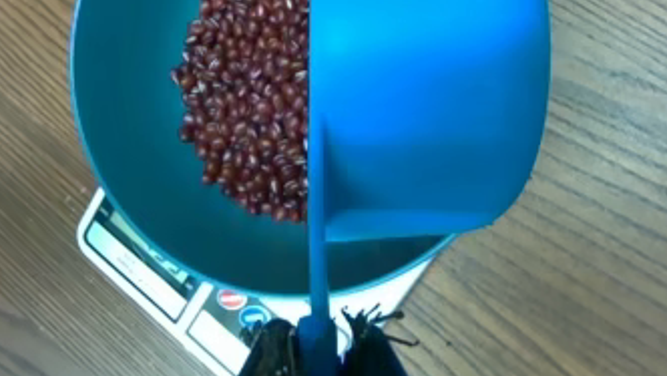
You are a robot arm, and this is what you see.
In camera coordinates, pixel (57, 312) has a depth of 36.7 centimeters.
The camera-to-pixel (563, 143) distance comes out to 28.9 centimeters.
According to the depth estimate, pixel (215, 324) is 32.2 centimeters from the camera.
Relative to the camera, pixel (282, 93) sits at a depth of 26.5 centimeters.
